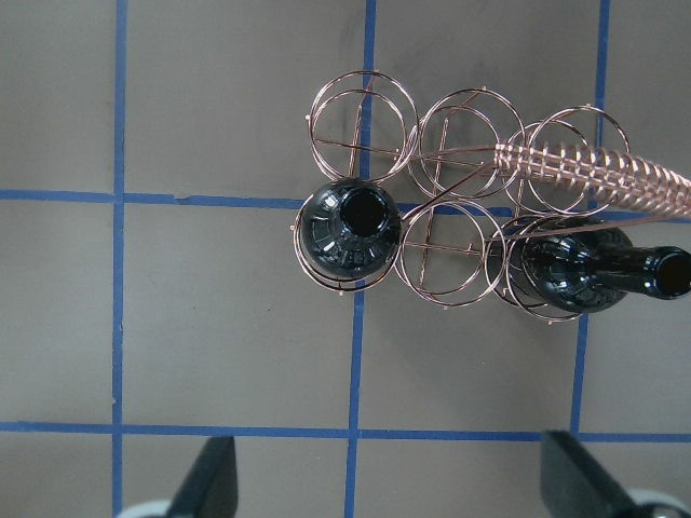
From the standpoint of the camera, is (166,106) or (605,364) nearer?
(166,106)

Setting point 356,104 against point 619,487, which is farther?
point 356,104

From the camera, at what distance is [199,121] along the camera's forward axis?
49.2 cm

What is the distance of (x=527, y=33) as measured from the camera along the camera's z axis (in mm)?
498

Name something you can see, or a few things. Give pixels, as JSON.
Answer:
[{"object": "copper thin-wire wine basket", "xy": [464, 162]}]

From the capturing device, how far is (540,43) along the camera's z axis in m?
0.500

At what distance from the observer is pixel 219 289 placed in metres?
0.507

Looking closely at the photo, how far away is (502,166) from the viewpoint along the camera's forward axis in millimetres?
198

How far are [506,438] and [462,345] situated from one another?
114 mm

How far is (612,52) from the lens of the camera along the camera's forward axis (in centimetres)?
50.3

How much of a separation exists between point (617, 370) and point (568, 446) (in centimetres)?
46.5

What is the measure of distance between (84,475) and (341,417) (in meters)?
0.275

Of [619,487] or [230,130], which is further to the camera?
[230,130]

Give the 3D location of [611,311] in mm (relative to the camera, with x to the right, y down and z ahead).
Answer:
(274, 59, 526)

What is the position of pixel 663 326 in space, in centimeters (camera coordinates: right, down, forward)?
(33.2, 7.5, 53.0)

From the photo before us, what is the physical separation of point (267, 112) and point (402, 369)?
29.6 cm

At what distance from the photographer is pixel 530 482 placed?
0.538 m

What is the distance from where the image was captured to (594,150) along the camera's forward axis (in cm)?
18.7
